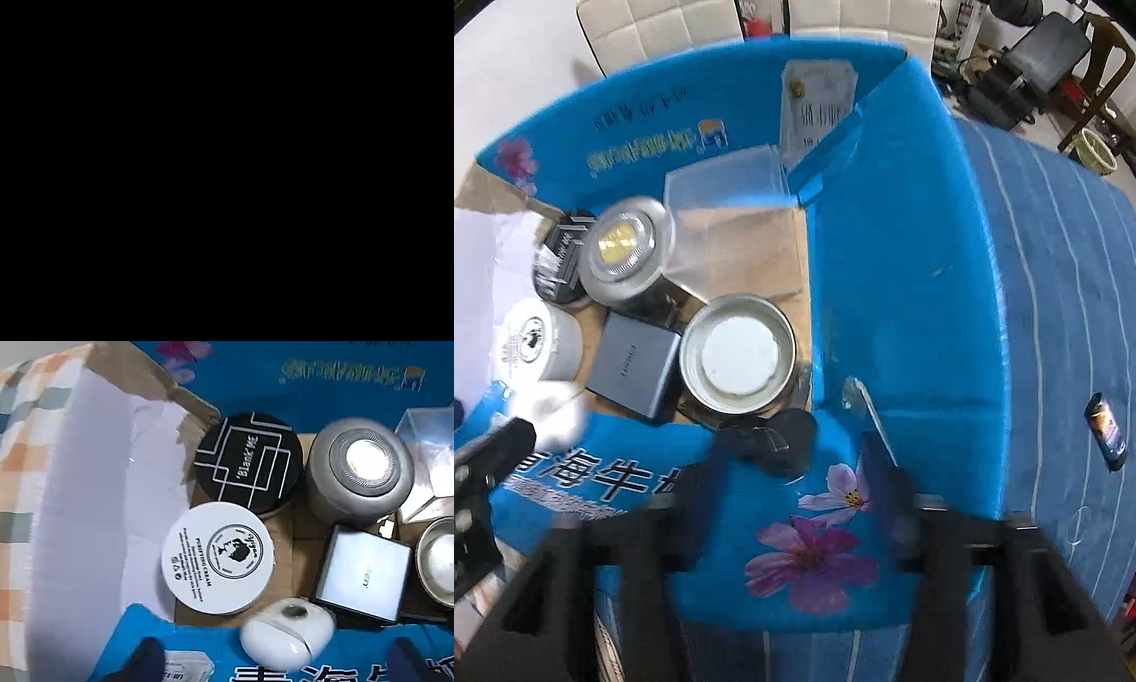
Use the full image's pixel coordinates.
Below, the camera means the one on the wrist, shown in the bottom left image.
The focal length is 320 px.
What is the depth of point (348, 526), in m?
0.196
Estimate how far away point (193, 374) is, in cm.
18.8
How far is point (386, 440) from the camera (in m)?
0.181
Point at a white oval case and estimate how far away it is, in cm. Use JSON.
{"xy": [287, 633], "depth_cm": 16.8}
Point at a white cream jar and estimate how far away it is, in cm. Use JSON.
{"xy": [217, 557], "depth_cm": 17.7}
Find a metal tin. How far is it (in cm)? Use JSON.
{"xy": [452, 560], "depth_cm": 19.1}
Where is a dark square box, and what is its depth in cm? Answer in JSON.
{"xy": [362, 575], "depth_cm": 18.8}
